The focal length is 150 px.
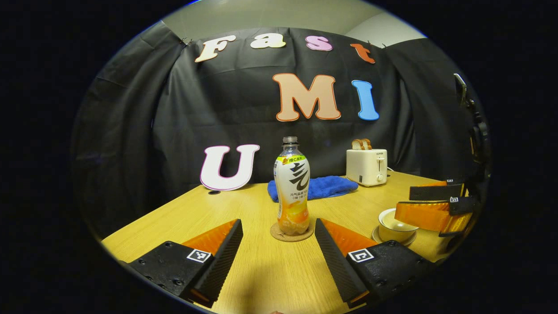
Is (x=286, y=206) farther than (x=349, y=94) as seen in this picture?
No

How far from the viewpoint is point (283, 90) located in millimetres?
750

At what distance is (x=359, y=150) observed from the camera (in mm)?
556

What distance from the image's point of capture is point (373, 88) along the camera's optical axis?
28.97 inches

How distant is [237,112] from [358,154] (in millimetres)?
676

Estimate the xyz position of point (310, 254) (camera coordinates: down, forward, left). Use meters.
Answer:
(0.185, 0.183, -0.053)

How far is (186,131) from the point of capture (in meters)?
0.701

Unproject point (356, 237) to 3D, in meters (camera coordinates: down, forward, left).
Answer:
(0.079, 0.091, -0.068)

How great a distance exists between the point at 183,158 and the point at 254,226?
26.01 inches

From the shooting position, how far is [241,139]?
761mm

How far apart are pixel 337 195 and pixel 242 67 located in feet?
3.186

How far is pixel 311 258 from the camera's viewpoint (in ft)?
0.563

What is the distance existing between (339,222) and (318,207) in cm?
10.4

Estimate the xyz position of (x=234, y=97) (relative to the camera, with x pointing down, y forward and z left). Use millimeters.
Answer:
(-401, 746, 265)

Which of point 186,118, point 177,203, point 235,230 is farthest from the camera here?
point 186,118

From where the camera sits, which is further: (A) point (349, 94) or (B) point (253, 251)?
(A) point (349, 94)

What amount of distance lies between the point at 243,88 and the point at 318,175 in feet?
2.406

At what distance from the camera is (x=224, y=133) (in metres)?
0.748

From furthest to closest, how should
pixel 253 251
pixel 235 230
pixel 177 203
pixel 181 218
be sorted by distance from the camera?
pixel 177 203
pixel 181 218
pixel 253 251
pixel 235 230

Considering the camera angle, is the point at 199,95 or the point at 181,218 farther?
the point at 199,95

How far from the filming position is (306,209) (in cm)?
24.6

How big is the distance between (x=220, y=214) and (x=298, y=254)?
26.3 centimetres

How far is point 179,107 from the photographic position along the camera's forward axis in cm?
67.3
